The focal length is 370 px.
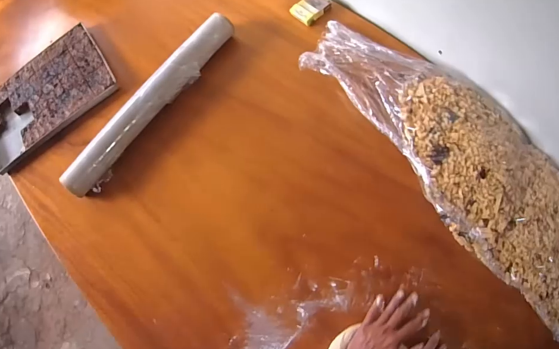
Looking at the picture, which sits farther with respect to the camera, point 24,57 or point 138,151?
point 24,57

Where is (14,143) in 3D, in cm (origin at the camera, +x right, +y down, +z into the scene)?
(-70.0, -8.3, 78.9)

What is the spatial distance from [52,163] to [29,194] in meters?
0.104

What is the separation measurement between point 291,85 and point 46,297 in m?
1.527

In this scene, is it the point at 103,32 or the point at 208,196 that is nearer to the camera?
the point at 208,196

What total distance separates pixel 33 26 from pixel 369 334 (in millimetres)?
1293

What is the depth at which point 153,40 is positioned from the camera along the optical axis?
2.861 ft

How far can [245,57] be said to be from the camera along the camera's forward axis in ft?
2.684

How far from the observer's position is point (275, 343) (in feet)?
2.042

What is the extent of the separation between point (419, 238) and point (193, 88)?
58.2cm

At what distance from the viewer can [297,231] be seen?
0.692 meters

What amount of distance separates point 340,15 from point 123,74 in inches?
22.28

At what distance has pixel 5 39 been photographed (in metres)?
0.958

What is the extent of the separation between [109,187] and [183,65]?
0.317 m

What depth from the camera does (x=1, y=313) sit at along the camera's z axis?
141.4 centimetres

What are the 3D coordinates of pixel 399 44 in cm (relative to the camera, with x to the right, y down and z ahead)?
(29.0, -29.1, 78.2)

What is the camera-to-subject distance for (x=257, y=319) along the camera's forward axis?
63.8 centimetres

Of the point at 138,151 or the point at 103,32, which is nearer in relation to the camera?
the point at 138,151

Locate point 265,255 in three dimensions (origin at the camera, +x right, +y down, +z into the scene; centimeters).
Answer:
(-2.3, 15.3, 68.0)

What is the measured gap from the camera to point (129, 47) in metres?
0.874

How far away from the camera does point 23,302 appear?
144.1 centimetres
